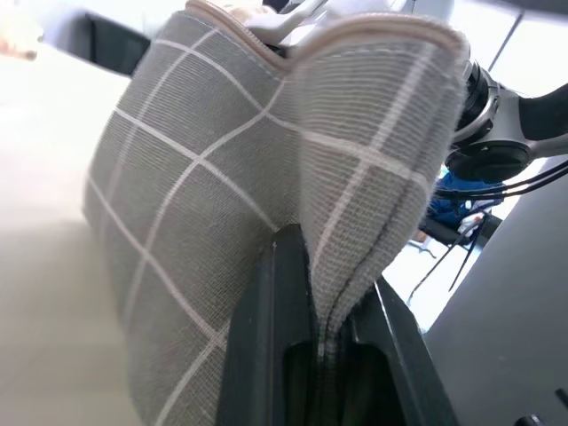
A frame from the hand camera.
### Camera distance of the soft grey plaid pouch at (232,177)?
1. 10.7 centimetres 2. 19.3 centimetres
1.

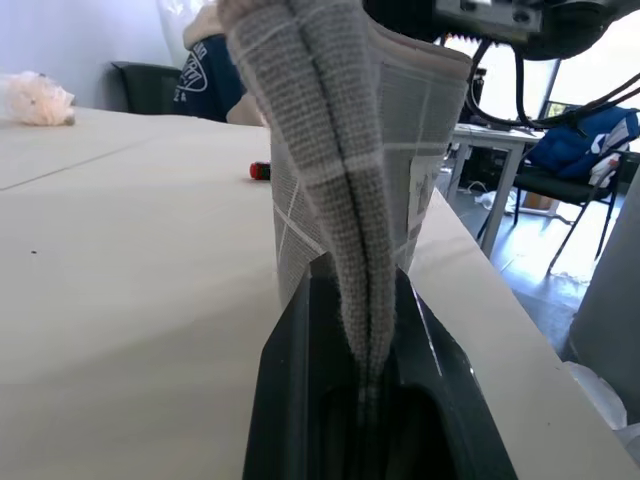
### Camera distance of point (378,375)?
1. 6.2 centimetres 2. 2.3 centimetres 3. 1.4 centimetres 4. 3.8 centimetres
1.

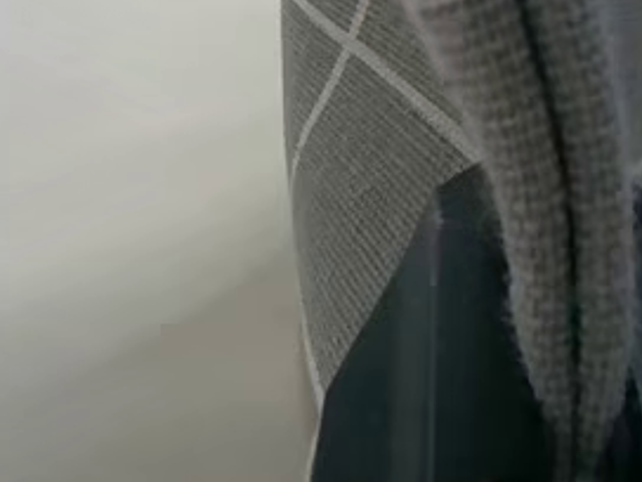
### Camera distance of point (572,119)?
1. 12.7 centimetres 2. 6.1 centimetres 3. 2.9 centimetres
2.

